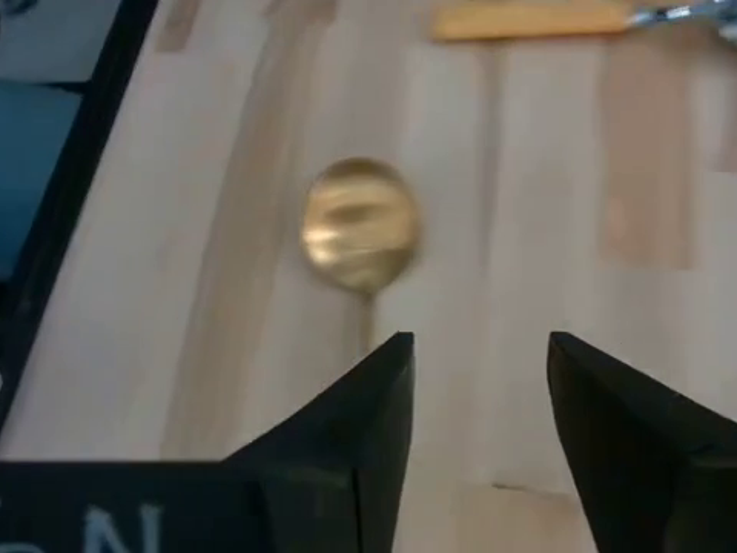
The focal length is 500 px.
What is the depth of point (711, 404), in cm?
19.1
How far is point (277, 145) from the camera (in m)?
0.231
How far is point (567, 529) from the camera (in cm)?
18.0
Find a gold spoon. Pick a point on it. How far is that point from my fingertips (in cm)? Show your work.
Where the fingertips would meet: pixel (493, 357), depth ≈ 10.9 cm
Gold spoon: pixel (361, 225), depth ≈ 20.4 cm
Ahead = object depth - fingertip depth = 20.4 - 10.9 = 9.5 cm
Right of the fingertips ≈ -4.4 cm
Down from the fingertips ≈ -3.8 cm
Straight-line distance = sqrt(ahead^2 + right^2 + down^2) = sqrt(9.5^2 + (-4.4)^2 + (-3.8)^2) = 11.1 cm
